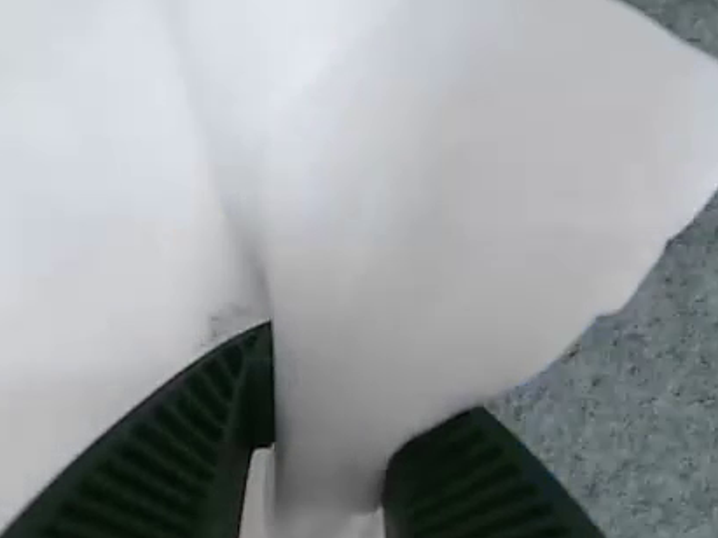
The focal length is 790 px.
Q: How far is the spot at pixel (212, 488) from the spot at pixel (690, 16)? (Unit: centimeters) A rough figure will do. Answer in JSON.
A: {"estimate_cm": 25}
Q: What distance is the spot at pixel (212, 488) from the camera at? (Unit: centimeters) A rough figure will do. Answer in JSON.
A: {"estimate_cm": 10}
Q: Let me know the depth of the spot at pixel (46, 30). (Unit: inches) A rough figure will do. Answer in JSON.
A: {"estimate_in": 7}
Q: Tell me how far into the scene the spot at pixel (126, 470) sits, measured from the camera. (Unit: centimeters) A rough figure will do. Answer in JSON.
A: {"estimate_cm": 10}
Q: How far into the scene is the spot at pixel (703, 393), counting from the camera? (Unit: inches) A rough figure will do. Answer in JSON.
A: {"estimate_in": 12}
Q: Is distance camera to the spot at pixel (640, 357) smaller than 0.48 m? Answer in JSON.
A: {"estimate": true}
